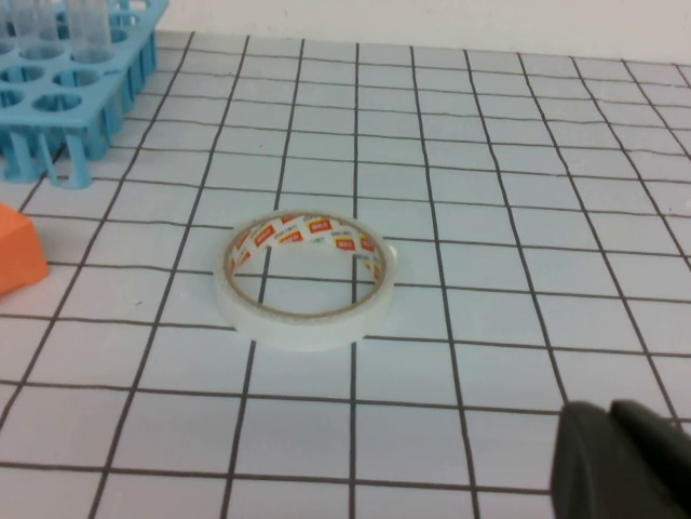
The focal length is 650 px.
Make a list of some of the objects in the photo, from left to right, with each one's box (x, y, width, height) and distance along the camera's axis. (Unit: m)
- blue test tube rack: [0, 0, 168, 189]; 0.384 m
- clear plastic test tube: [10, 0, 53, 59]; 0.413 m
- clear plastic test tube: [66, 0, 47, 63]; 0.407 m
- white tape roll: [214, 210, 182, 141]; 0.301 m

